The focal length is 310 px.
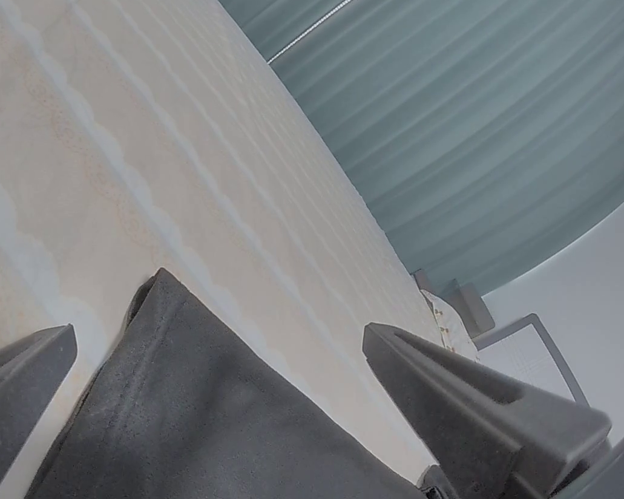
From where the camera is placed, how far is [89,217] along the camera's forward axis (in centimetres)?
11.1

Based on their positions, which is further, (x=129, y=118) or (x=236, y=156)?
(x=236, y=156)

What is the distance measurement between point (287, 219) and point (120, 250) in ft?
0.73

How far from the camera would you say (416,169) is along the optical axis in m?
1.42

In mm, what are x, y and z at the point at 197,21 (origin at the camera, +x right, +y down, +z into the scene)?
(-183, -402, 434)

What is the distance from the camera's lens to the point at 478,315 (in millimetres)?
1674

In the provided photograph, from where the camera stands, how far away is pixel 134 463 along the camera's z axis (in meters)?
0.09

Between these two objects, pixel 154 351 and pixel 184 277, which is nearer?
pixel 154 351

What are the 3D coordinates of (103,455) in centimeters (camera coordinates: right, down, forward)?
(-5.8, 6.9, 7.8)

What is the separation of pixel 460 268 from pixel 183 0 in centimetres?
180.3

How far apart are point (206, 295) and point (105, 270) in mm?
62

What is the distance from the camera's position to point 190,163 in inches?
8.06

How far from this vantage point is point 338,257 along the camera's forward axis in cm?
45.1

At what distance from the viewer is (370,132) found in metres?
1.33

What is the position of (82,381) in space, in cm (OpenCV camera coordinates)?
(-7.2, 4.9, 8.5)

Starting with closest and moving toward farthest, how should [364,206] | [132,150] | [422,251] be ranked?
1. [132,150]
2. [364,206]
3. [422,251]

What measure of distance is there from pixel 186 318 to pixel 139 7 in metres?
0.34

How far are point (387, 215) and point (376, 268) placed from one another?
90.3cm

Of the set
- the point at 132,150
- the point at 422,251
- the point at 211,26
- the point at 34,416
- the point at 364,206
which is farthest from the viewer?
the point at 422,251

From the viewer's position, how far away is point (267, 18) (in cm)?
106.9

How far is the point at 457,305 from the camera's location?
177.0 cm

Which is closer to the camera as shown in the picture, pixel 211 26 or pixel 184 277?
pixel 184 277

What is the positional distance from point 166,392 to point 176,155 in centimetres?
15.2
